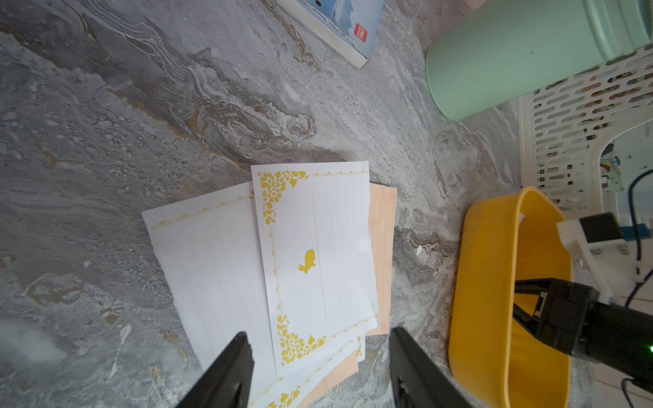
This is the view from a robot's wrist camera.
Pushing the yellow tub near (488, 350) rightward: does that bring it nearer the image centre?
no
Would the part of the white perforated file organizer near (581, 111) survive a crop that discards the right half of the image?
no
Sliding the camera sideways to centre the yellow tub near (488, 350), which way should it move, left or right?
right
